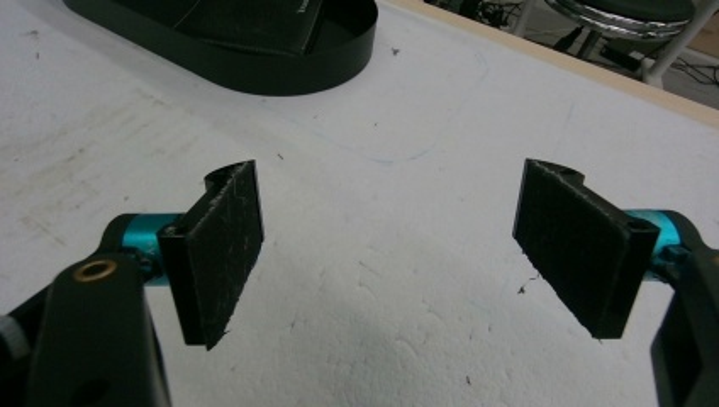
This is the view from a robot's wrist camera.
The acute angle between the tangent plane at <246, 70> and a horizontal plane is 88 deg.
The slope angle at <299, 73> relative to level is 89 deg.
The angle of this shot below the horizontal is 51 deg.
